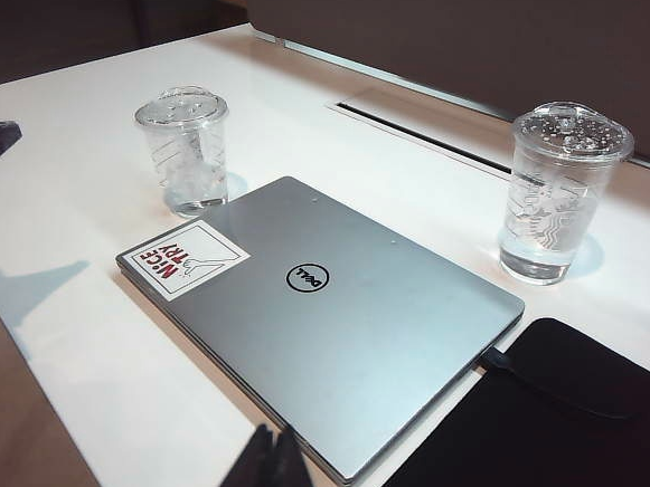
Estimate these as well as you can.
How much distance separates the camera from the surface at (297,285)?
46.7cm
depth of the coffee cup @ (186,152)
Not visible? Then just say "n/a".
53.1cm
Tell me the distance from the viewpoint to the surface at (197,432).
36.9cm
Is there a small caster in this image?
no
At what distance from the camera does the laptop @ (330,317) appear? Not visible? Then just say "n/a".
43.4cm
